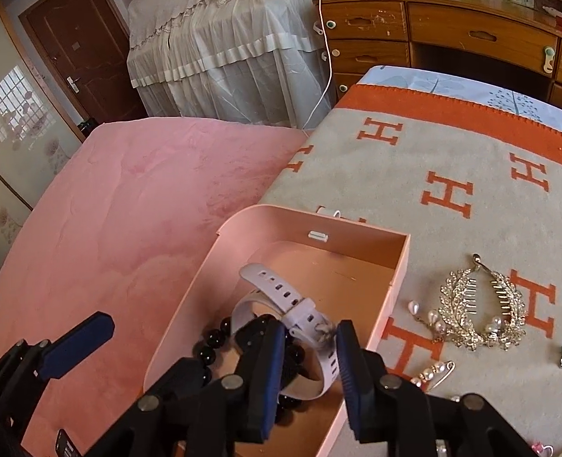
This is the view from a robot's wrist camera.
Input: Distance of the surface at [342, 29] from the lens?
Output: 0.806 m.
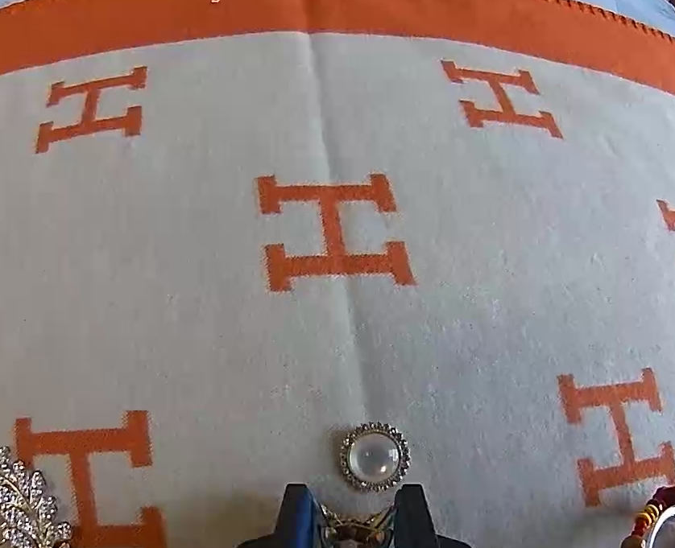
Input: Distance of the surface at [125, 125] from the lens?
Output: 0.176 m.
